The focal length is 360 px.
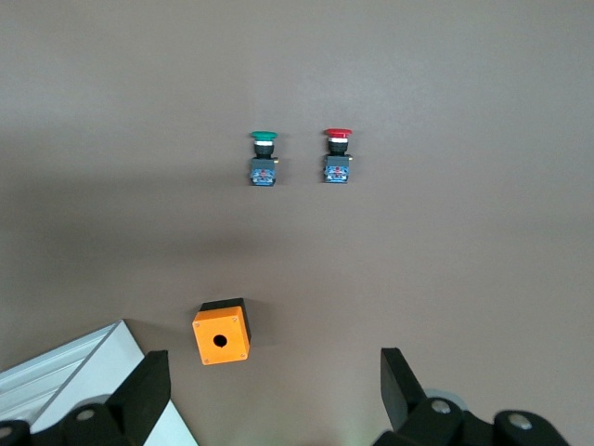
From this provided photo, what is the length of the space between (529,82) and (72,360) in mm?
819

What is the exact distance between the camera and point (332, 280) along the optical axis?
0.606m

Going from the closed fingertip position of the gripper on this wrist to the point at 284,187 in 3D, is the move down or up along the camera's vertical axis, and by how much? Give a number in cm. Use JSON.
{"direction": "up", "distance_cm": 11.8}

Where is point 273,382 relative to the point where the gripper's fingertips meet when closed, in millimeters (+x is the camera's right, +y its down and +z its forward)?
(-37, 229, 491)

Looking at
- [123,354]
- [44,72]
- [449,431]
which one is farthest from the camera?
[123,354]

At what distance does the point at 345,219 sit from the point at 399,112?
0.182 meters

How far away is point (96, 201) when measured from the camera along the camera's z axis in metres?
0.567

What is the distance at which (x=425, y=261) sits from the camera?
0.599 meters

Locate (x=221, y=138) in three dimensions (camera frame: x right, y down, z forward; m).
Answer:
(-0.118, -0.130, 0.545)

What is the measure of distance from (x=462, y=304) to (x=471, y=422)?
57.4 cm

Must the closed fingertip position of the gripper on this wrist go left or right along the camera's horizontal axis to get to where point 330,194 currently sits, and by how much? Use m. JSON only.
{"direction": "right", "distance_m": 0.061}

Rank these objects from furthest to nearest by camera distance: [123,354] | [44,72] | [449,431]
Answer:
[123,354], [44,72], [449,431]

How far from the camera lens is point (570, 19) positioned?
20.05 inches

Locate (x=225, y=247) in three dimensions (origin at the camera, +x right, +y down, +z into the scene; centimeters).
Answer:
(-12.0, 3.8, 58.9)

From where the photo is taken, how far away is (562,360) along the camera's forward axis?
65.1cm

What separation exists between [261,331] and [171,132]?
0.360 m

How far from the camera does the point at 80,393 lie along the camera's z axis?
46.1 centimetres

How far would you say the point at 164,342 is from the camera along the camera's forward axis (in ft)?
2.069

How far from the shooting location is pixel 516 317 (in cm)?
62.8

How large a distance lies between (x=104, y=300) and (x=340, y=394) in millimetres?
452

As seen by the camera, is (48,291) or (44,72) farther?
(48,291)

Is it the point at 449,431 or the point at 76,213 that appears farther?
the point at 76,213

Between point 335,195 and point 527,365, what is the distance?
1.579ft

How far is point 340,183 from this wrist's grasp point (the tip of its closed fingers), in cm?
42.6

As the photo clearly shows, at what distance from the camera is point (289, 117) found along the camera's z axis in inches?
21.19

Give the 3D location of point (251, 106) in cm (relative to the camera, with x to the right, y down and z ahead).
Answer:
(-7.0, -17.6, 53.4)

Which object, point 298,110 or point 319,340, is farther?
point 319,340
